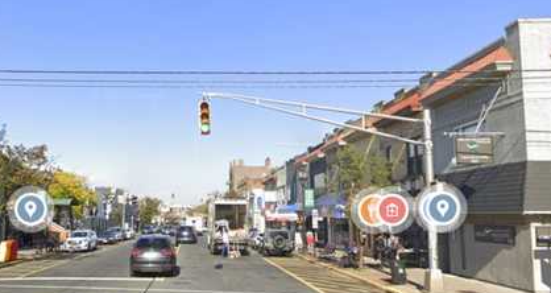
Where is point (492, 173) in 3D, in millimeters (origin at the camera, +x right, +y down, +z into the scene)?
(8065, 1059, 20023)

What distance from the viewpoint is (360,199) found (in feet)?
85.0

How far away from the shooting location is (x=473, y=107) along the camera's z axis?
856 inches

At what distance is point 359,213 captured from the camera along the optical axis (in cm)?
2665

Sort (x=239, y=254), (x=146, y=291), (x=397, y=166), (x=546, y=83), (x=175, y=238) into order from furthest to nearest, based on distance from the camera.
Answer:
(x=175, y=238) → (x=239, y=254) → (x=397, y=166) → (x=546, y=83) → (x=146, y=291)

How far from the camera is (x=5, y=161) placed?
27.6 m

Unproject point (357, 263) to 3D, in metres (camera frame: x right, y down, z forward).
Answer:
(4.37, 6.27, 27.66)

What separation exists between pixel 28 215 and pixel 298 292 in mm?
22216

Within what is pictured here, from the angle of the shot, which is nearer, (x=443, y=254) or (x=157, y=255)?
(x=157, y=255)

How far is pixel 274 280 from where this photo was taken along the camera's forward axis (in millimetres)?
19976

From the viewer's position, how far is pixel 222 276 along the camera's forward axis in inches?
811

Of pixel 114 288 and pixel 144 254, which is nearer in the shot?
pixel 114 288

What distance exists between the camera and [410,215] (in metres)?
27.5

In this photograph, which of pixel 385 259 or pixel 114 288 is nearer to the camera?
pixel 114 288

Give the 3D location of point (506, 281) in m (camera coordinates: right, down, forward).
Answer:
(8.27, 4.89, 18.98)

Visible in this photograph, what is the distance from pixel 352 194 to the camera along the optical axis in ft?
87.5

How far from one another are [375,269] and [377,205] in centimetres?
319

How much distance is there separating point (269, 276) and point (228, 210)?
16.7 meters

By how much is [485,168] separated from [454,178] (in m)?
2.15

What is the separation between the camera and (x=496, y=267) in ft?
64.8

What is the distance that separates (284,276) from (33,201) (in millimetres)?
16290

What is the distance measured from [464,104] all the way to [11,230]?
131 feet

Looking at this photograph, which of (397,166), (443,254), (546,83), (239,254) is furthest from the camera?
(239,254)
